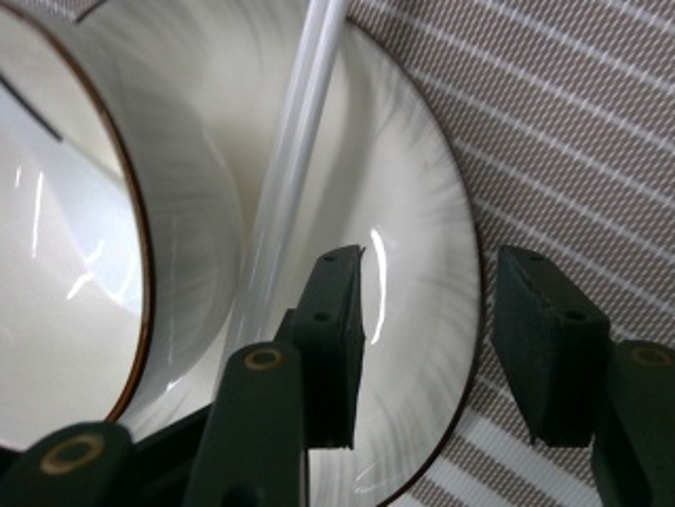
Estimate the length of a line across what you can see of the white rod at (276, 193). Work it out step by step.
Physical size ≈ 1.4 cm
Edge pixels: (262, 190), (301, 199)
Size in pixels = sqrt((301 - 262)^2 + (199 - 190)^2) = 40 px
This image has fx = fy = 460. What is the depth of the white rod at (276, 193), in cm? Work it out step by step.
Depth = focal length * physical size / size in pixels = 460 * 1.4 / 40 = 16.1 cm
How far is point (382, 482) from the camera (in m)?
0.143
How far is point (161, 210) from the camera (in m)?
0.096
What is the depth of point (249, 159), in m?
0.160
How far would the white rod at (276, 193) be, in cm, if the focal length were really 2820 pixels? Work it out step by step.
Depth = focal length * physical size / size in pixels = 2820 * 1.4 / 40 = 98.7 cm
